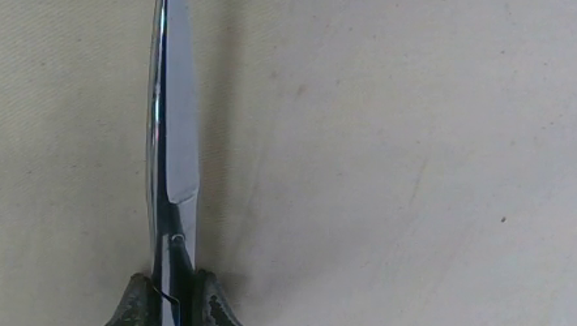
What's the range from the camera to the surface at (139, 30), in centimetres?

11.7 centimetres, roughly.

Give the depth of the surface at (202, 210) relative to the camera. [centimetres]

Maybe 14.0 centimetres.

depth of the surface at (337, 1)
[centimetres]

The camera is 13.5 centimetres from the surface at (337, 1).

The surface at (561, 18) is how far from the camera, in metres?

The camera is 0.166 metres from the surface at (561, 18).

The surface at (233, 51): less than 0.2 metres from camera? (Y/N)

Y

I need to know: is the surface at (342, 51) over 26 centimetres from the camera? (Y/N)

N

